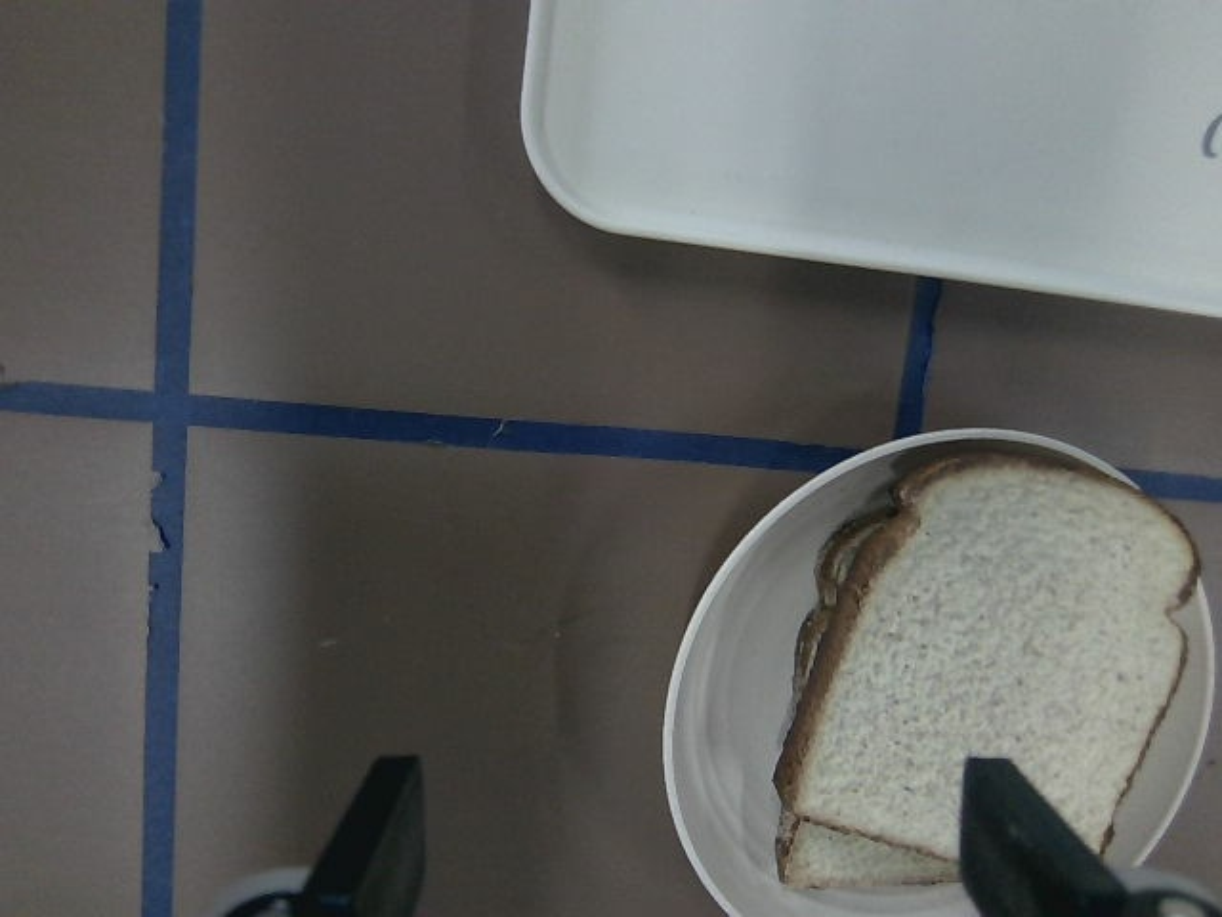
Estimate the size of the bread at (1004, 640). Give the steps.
Physical size ≈ 13.6 cm
Edges: (931, 854), (1065, 466)
Apparent size = √((1065 - 931)² + (854 - 466)²) = 410 px
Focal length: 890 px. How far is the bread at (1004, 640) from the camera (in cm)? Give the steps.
Depth = focal length × physical size / apparent size = 890 × 13.6 / 410 = 29.5 cm
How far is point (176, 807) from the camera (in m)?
0.29
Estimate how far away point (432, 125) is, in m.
0.27
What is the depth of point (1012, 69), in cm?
28.9
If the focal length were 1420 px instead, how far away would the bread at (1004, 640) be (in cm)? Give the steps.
Depth = focal length × physical size / apparent size = 1420 × 13.6 / 410 = 47.1 cm
